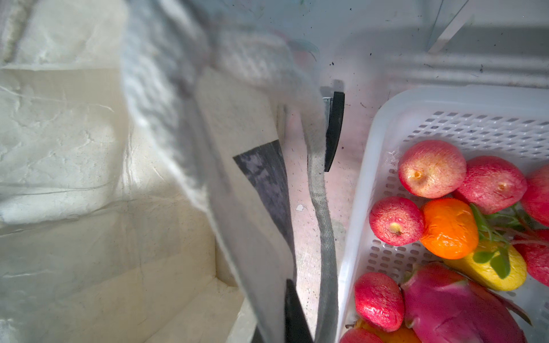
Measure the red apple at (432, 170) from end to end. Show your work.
Actual size ≈ 5.8 cm
Edge pixels: (432, 140), (432, 198)
Size in the image = 198 - 140 = 58 px
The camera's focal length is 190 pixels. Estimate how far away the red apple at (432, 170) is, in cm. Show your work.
Depth = focal length · actual size / size in the image = 190 · 5.8 / 58 = 19.0 cm
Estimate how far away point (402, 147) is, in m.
0.24
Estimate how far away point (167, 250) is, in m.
0.28
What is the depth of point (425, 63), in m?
0.24
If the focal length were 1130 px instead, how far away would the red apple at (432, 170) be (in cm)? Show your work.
Depth = focal length · actual size / size in the image = 1130 · 5.8 / 58 = 113.0 cm
